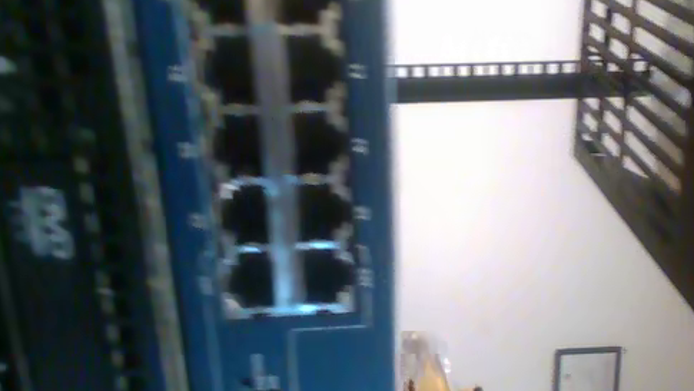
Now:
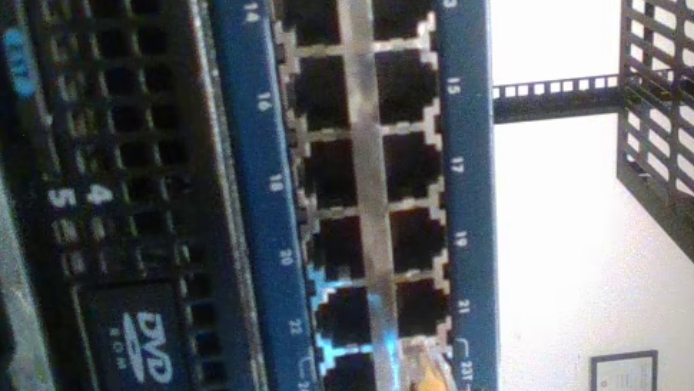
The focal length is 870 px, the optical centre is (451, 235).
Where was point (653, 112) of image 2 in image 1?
[608, 91]
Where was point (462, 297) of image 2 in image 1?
[360, 204]
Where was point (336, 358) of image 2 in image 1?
[237, 256]
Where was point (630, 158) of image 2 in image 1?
[585, 137]
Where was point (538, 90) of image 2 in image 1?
[508, 71]
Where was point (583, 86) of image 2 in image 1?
[552, 70]
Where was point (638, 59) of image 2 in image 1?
[599, 39]
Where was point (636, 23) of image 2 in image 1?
[598, 4]
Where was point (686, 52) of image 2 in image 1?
[640, 31]
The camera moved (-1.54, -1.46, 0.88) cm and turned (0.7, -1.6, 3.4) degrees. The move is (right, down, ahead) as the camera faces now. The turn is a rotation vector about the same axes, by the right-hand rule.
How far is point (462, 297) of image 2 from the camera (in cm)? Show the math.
In image 1: (360, 204)
Lens distortion: small
With the camera's turn undone = (360, 204) rotated by (-0.7, 1.6, -3.4) degrees = (383, 219)
Disparity in x = 383 - 462 = -79 px
Pixels from centre = 383 - 451 = -68 px
Depth = (focal length * move right - pixels from centre * move ahead) / disparity = (870 * (-1.54) - (-68) * 0.88) / (-79) = (-1339.8 - (-59.84)) / (-79) = -1279.96 / (-79) = 16.2 cm
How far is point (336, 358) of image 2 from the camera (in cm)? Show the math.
In image 1: (237, 256)
Lens distortion: small
With the camera's turn undone = (237, 256) rotated by (-0.7, 1.6, -3.4) degrees = (264, 278)
Disparity in y = 278 - 358 = -80 px
Pixels from centre = 278 - 235 = 43 px
Depth = (focal length * move down - pixels from centre * move ahead) / disparity = (870 * (-1.46) - 43 * 0.88) / (-80) = (-1270.2 - 37.84) / (-80) = -1308.04 / (-80) = 16.4 cm
